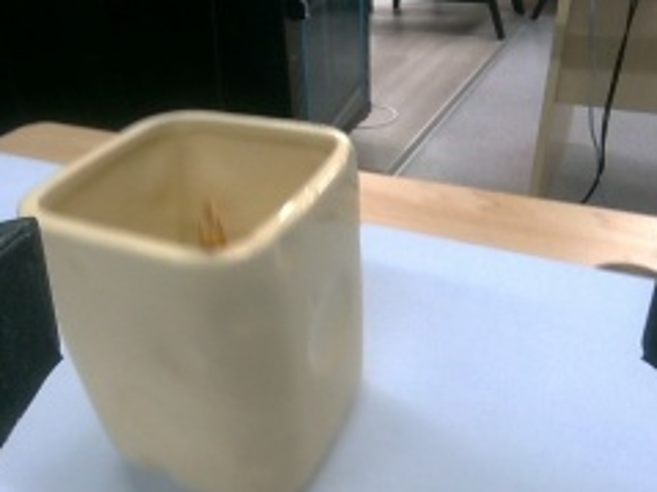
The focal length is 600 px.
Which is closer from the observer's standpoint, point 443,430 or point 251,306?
point 251,306

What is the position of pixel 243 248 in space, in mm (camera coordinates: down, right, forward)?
(1, -21, 143)

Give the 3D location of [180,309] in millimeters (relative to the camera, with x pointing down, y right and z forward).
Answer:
(16, -38, 152)

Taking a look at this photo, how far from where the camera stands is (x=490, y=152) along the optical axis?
6.457 feet

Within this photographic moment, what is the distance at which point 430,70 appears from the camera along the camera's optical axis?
8.882 ft

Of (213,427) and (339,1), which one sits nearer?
(213,427)

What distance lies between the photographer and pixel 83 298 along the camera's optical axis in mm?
167

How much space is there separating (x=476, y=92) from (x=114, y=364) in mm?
2435

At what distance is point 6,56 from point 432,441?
1.36 meters

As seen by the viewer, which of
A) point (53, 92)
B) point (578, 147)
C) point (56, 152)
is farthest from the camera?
point (578, 147)

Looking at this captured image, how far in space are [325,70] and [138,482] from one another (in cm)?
161.1

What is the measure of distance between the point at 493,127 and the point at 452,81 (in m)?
0.51

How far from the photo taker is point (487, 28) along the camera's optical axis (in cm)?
322.7

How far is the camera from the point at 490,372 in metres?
0.26

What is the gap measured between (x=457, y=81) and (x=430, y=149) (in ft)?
2.27

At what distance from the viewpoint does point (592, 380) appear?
250mm

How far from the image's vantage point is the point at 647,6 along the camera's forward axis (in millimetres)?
1237

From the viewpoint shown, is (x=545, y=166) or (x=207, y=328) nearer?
(x=207, y=328)

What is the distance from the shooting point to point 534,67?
103.88 inches

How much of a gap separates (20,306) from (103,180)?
0.409 feet

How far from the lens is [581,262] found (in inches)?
13.79

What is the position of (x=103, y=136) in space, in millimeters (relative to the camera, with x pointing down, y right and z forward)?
(-101, -207, 542)

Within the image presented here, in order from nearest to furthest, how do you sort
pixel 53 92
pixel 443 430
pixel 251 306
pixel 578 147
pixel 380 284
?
pixel 251 306 → pixel 443 430 → pixel 380 284 → pixel 53 92 → pixel 578 147
